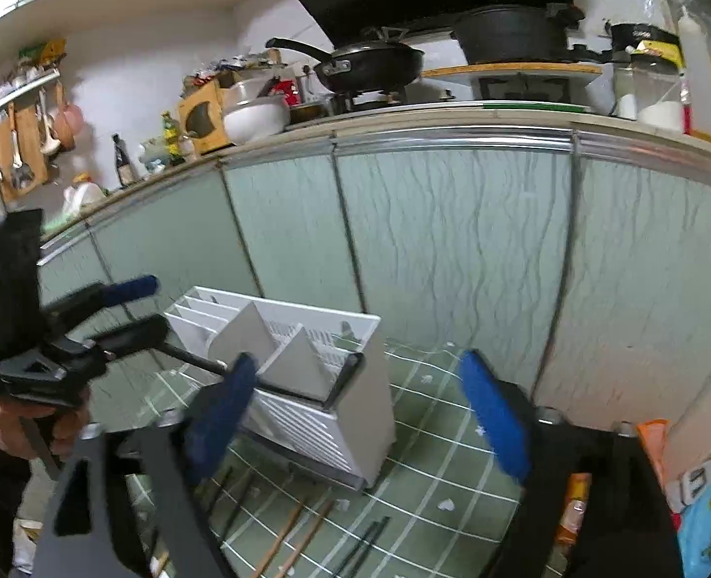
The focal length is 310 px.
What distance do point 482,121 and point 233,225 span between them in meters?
0.794

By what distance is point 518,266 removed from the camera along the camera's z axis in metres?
0.472

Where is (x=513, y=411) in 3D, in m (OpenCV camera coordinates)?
(0.051, 0.040, 0.084)

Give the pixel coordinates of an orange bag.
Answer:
[652,437]

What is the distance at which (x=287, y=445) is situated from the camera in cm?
29.1

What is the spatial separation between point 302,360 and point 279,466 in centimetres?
15.7

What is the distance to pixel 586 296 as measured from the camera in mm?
402

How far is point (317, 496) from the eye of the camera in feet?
0.913

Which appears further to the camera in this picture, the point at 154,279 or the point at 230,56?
the point at 230,56

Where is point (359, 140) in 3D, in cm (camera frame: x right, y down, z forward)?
(0.7, -27.9, 52.8)

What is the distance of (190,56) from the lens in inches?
39.39

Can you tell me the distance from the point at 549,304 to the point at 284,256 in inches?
27.02

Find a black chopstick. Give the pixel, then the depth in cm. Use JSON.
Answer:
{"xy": [201, 360], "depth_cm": 19.6}

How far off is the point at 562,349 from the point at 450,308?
0.249 m

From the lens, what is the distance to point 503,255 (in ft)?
1.579

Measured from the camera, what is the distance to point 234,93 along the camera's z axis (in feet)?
2.208

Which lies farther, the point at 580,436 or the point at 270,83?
the point at 270,83

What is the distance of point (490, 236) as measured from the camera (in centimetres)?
47.9
